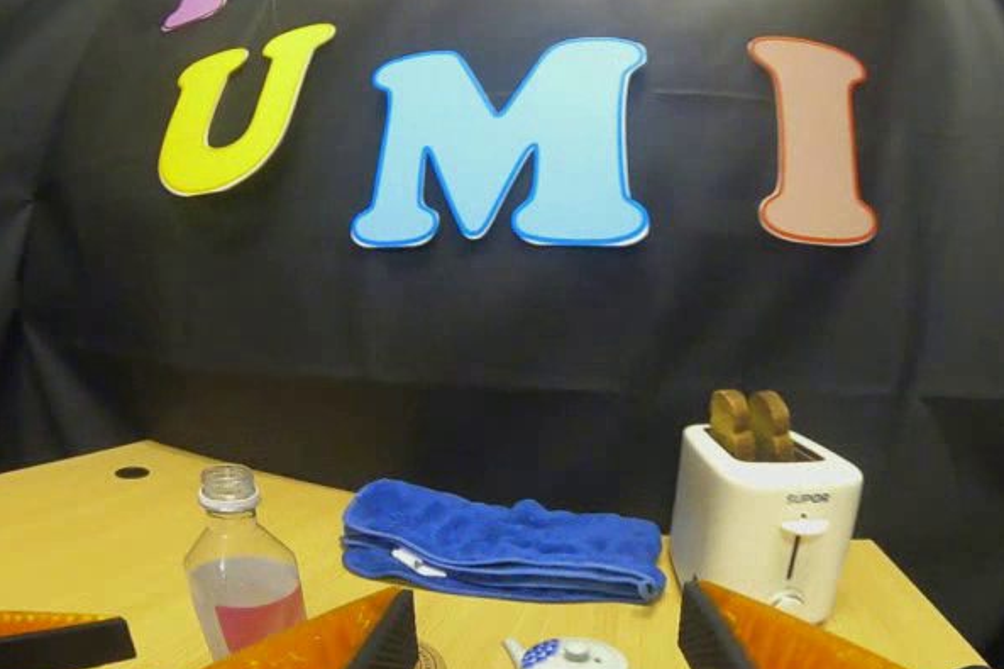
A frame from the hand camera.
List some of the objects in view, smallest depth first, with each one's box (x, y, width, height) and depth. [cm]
1. clear plastic bottle: [185, 464, 121, 195], 20.4 cm
2. white toaster: [670, 425, 193, 198], 35.7 cm
3. blue towel: [342, 479, 323, 124], 50.6 cm
4. blue letter M: [352, 37, 296, 210], 57.3 cm
5. yellow letter U: [157, 24, 178, 172], 62.2 cm

